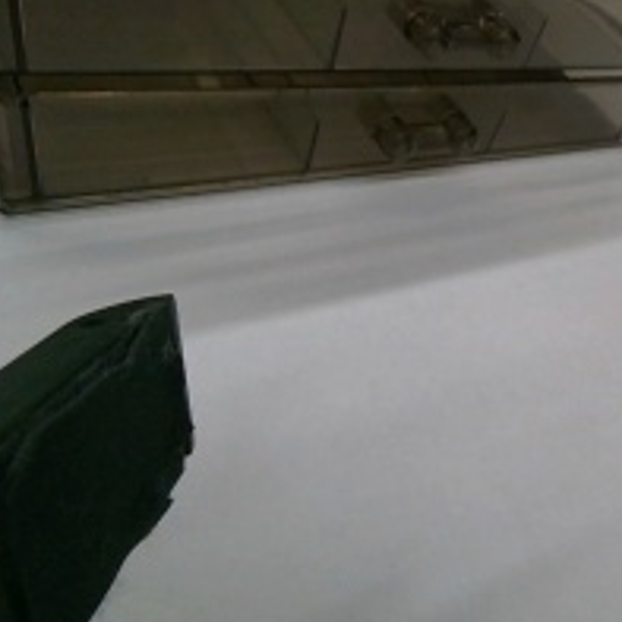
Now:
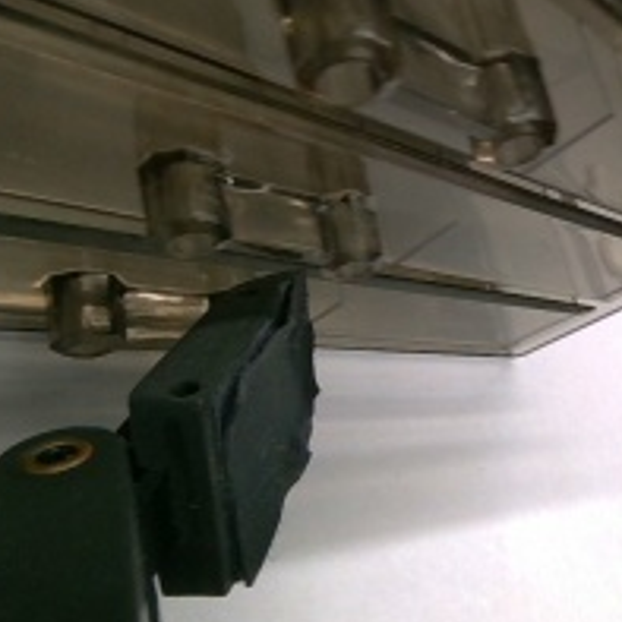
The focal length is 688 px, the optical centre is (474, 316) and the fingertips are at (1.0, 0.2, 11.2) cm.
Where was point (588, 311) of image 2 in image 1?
out of view
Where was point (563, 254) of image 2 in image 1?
[601, 31]
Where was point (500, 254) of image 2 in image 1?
[550, 43]
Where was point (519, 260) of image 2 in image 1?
[569, 46]
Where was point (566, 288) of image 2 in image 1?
out of view
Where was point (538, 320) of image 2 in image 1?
out of view
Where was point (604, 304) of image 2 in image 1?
out of view
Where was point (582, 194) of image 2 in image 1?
out of view
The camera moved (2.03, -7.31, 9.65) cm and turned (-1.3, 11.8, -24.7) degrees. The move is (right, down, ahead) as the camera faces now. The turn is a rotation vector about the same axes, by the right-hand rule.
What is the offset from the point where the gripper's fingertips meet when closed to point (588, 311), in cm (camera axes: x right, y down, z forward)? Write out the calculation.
In image 1: out of view, so can't triangulate
Estimated depth ≈ 18.4 cm
Right of the camera = (x - centre x) * depth / focal length = (588 - 474) * 18.4 / 688 = 3.0 cm
Down from the camera = (y - centre y) * depth / focal length = (311 - 316) * 18.4 / 688 = -0.1 cm
Offset = (right, down, depth) - fingertips = (3.0, -0.1, 18.4) - (1.0, 0.2, 11.2) = (2.0, -0.3, 7.2) cm
If I closed now, would that point be between the fingertips? no
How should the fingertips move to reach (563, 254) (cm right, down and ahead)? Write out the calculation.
In image 1: (601, 31)
Lens distortion: small
Corrected for the turn = (601, 31) rotated by (1.3, -11.8, 24.7) degrees = (570, 71)
Parallax in y = 71 - 254 = -183 px
Pixels from centre = 71 - 316 = -245 px
Depth = (focal length * move down - pixels from centre * move ahead) / parallax = (688 * (-7.31) - (-245) * 9.65) / (-183) = (-5029.28 - (-2364.25)) / (-183) = -2665.03 / (-183) = 14.6 cm
Right of the camera = (x - centre x) * depth / focal length = (563 - 474) * 14.6 / 688 = 1.9 cm
Down from the camera = (y - centre y) * depth / focal length = (254 - 316) * 14.6 / 688 = -1.3 cm
Offset = (right, down, depth) - fingertips = (1.9, -1.3, 14.6) - (1.0, 0.2, 11.2) = (0.9, -1.5, 3.4) cm
If I closed now, would that point be between the fingertips? no
